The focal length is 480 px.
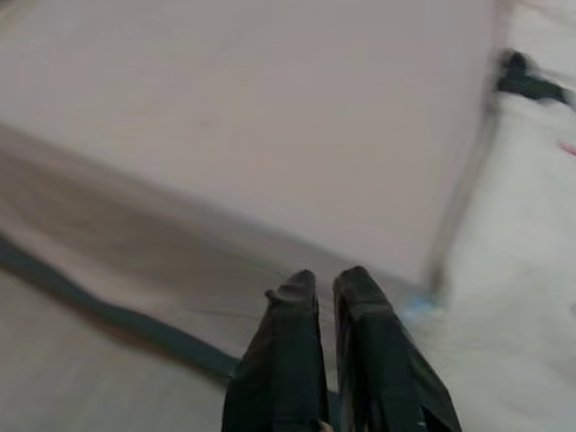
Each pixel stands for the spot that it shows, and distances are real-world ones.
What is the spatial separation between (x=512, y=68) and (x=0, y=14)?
0.745m

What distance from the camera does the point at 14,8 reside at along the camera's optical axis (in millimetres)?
744

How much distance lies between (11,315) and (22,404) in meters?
0.166

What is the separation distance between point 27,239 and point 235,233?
0.353 metres

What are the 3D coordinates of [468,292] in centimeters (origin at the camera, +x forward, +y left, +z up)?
(40.1, -15.1, -6.4)

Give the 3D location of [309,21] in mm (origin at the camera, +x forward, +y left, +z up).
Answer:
(779, -34, 313)

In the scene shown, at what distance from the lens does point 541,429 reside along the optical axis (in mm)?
349

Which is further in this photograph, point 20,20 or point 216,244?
point 20,20

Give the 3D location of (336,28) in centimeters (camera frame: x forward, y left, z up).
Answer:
(77.2, -7.7, 29.9)

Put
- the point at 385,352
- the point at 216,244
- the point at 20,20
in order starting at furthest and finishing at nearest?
the point at 20,20 → the point at 216,244 → the point at 385,352

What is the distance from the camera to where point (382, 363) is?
0.233ft

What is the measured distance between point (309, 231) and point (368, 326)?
41.2 centimetres

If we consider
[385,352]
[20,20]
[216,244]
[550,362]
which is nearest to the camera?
[385,352]

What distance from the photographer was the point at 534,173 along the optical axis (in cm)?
48.9

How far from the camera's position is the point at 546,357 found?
0.357 m

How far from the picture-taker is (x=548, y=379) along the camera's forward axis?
0.353 meters

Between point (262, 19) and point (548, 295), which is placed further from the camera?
point (262, 19)

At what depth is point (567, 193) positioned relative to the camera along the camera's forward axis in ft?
1.542

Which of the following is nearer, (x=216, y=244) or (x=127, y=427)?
(x=216, y=244)

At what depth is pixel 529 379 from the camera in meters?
0.354

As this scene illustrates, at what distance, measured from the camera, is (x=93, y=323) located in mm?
862

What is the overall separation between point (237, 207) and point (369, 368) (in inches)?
17.13

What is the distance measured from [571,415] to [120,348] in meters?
0.712
